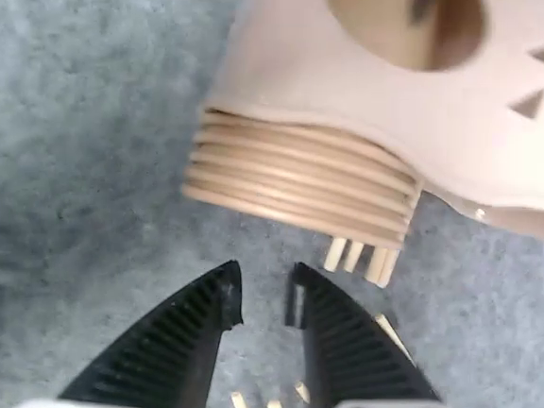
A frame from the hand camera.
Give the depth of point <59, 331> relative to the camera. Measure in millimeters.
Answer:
About 178 millimeters.
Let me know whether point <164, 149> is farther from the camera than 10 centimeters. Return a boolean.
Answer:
true
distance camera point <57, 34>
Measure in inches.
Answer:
About 6.3 inches from the camera.
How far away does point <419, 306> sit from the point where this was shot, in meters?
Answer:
0.223 meters.
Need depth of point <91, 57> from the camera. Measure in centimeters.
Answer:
I'd estimate 16.5 centimeters.
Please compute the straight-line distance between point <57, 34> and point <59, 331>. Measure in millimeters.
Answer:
About 119 millimeters.
